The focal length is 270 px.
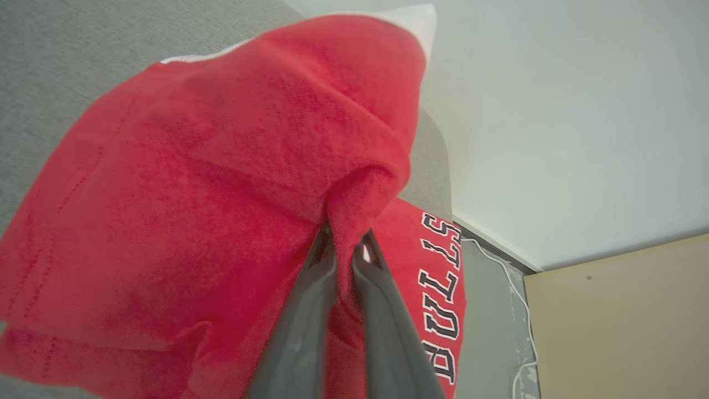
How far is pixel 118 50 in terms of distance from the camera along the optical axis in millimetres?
132

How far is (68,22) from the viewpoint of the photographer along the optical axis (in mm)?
122

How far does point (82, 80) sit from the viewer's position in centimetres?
12.1

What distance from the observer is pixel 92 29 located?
127 mm
